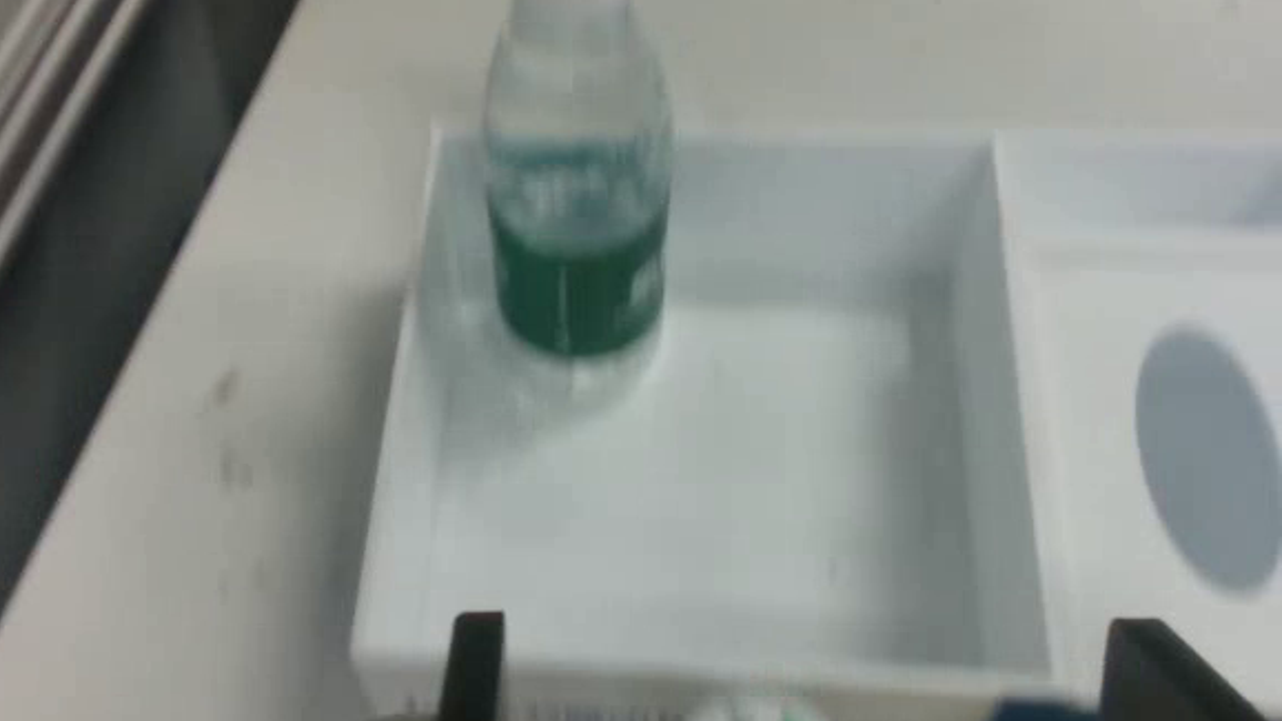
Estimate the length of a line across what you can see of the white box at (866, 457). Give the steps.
Physical size ≈ 22.3 cm
Edge pixels: (382, 457), (1136, 457)
Size in the image = 1136 - 382 = 754 px
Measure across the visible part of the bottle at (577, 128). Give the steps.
Physical size ≈ 5.6 cm
Edge pixels: (484, 128), (668, 128)
Size in the image = 668 - 484 = 184 px
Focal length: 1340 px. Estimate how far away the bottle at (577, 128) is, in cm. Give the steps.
Depth = focal length · physical size / size in the image = 1340 · 5.6 / 184 = 40.8 cm
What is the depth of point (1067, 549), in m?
0.382
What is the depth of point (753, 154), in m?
0.471
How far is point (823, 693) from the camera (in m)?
0.366
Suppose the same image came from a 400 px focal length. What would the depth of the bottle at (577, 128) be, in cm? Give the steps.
Depth = focal length · physical size / size in the image = 400 · 5.6 / 184 = 12.2 cm
